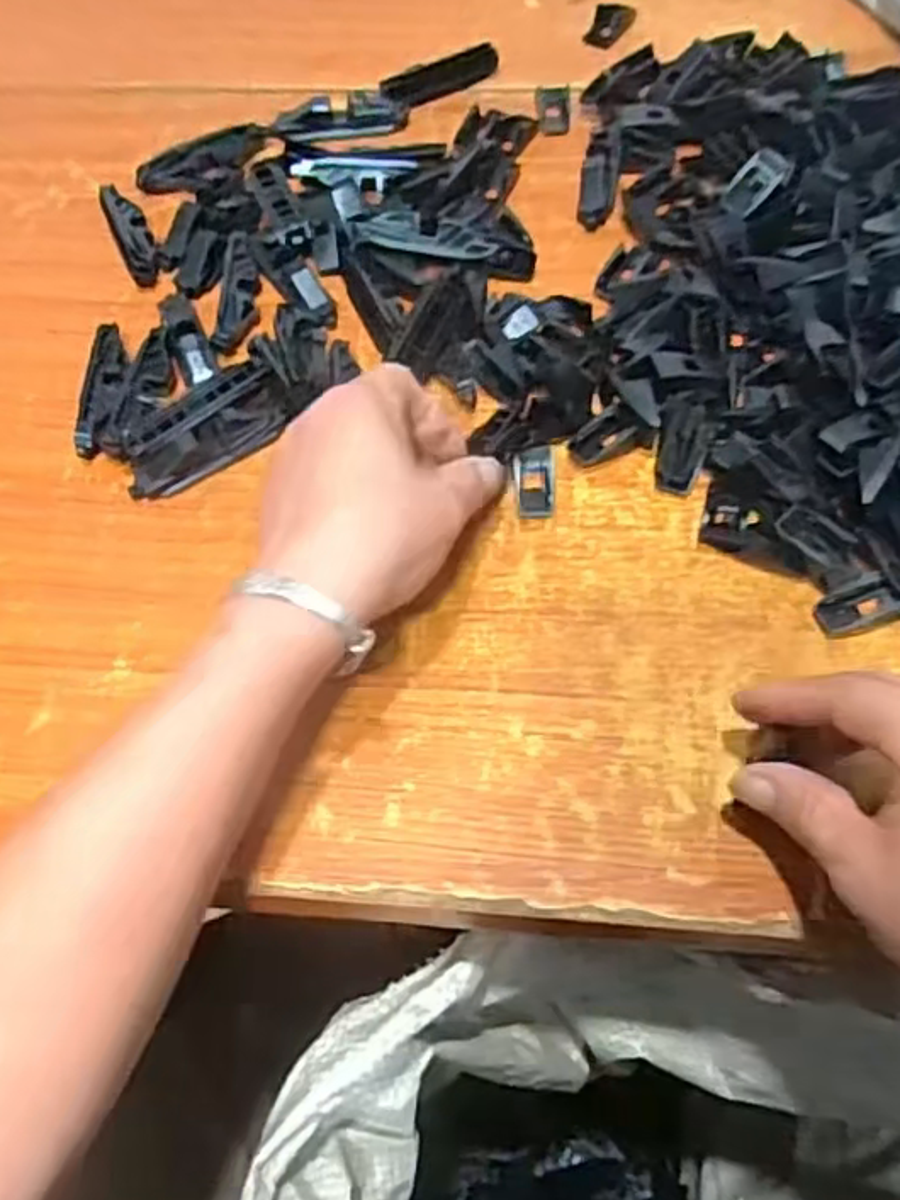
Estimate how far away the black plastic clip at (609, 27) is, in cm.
61.4
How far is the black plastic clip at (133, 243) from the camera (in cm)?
53.8
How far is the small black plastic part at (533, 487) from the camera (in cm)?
44.3
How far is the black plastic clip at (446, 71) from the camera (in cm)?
59.0
